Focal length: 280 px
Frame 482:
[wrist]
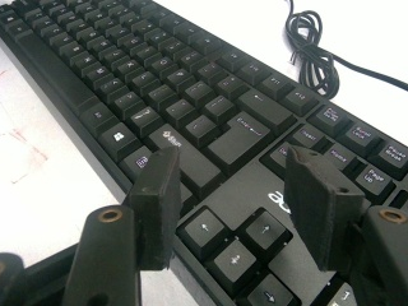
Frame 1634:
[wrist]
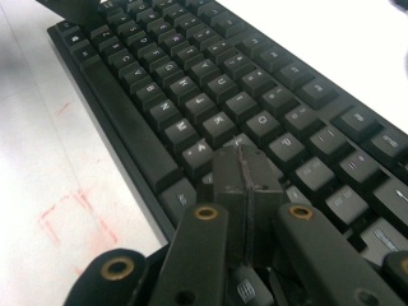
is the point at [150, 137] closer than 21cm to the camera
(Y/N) Y
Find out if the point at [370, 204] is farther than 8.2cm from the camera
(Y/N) Y
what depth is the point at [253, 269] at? 10.6cm
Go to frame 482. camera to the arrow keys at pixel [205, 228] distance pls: 12.3cm
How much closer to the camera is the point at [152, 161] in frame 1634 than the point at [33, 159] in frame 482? 2.8cm
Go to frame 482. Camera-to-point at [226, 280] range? 11.1cm
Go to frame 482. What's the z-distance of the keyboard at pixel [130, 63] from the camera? 19.6cm
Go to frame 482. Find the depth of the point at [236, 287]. 11.0cm
